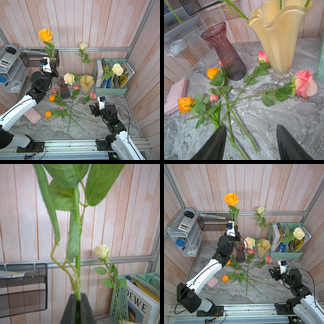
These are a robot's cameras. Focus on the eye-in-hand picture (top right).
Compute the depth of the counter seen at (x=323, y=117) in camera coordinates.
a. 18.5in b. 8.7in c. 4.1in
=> b
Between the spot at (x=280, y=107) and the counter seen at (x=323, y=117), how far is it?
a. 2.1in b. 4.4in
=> b
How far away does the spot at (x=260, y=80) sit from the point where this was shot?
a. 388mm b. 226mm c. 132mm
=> a
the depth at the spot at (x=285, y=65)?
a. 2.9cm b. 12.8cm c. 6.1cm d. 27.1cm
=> d
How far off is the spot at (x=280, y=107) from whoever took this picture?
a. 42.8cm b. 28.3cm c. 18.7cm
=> b
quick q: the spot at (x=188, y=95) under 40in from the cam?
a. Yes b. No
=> a
